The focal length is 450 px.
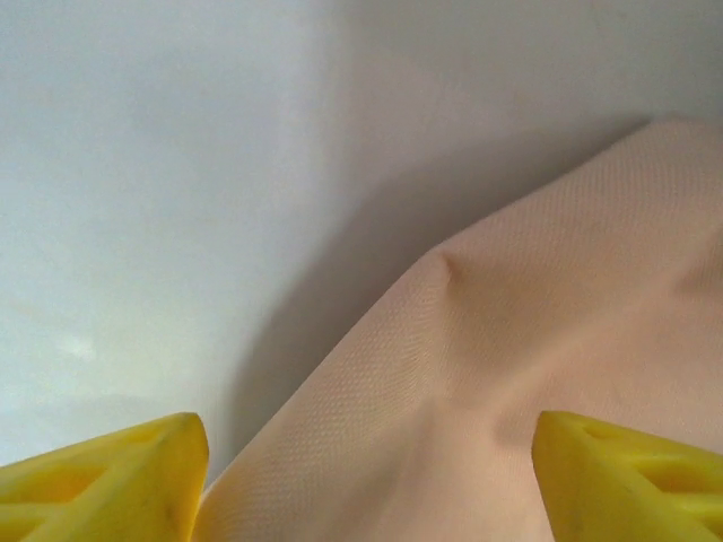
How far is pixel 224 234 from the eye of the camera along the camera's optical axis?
0.103 metres

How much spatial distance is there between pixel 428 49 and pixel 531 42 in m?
0.028

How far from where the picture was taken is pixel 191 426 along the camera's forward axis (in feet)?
0.287

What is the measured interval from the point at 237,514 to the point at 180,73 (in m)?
0.091

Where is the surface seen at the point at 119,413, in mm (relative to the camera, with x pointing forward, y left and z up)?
(108, 60, -36)

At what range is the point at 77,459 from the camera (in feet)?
0.237

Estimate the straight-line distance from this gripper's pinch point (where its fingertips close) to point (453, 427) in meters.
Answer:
0.059

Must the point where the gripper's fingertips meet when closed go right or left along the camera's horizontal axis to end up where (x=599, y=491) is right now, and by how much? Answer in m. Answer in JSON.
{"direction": "right", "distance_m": 0.035}

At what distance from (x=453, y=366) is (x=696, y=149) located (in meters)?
0.088

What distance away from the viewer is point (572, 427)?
0.080 meters

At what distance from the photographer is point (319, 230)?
10.9cm

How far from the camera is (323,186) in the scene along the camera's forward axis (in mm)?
106

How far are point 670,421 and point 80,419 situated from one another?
197 mm

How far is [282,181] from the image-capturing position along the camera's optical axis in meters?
0.103

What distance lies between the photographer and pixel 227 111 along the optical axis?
0.311 feet

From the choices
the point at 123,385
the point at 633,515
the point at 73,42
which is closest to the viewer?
the point at 633,515

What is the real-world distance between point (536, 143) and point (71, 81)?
0.109m

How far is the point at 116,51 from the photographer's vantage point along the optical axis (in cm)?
8.5

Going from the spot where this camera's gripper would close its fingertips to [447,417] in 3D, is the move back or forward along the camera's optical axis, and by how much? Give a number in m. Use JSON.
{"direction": "forward", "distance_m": 0.047}

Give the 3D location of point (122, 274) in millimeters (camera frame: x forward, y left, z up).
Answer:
(99, 54, -1)

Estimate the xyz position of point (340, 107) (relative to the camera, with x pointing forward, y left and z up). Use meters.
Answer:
(0.102, 0.005, 0.037)

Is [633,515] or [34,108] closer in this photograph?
[633,515]

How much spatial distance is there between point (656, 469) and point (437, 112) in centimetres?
8.5

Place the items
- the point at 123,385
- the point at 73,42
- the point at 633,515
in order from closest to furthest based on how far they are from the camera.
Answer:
the point at 633,515, the point at 73,42, the point at 123,385

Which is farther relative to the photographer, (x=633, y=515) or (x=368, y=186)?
(x=368, y=186)

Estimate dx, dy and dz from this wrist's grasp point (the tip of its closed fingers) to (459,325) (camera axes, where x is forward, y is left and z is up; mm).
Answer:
(35, -26, 18)

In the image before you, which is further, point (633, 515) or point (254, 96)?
point (254, 96)
